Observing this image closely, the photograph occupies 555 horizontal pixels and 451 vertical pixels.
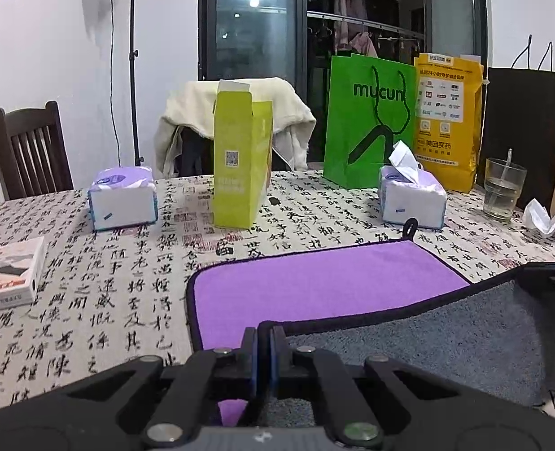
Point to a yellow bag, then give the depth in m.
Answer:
(447,120), 0.653 m

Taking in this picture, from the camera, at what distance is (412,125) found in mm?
649

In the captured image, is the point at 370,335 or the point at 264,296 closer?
the point at 370,335

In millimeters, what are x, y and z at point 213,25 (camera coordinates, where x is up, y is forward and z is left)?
(1233, 1764, 375)

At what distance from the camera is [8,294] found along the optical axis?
9.97 inches

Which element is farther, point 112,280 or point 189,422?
point 112,280

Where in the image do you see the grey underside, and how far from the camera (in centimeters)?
[444,339], 22.0 centimeters

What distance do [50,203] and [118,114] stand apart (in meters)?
1.169

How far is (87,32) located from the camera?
129.8 centimetres

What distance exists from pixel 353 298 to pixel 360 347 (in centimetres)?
8.7

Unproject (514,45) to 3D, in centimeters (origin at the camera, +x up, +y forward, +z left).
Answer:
(162.5, 207.8, -208.1)

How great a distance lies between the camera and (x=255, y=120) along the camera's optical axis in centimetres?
40.9

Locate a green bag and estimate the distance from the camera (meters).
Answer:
(369,124), 0.628 meters

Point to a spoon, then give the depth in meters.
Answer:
(509, 157), 0.542 meters

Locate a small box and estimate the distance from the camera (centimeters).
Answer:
(3,275), 27.4 centimeters

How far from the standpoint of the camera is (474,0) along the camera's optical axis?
2041 millimetres

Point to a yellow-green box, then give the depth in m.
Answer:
(242,159), 0.418 m

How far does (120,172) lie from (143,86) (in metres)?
1.372

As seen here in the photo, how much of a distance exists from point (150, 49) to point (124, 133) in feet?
1.620

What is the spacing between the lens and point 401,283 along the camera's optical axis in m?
0.327

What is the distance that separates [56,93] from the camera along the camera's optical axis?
1.022 meters

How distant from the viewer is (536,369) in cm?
18.5

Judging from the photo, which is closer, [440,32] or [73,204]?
[73,204]
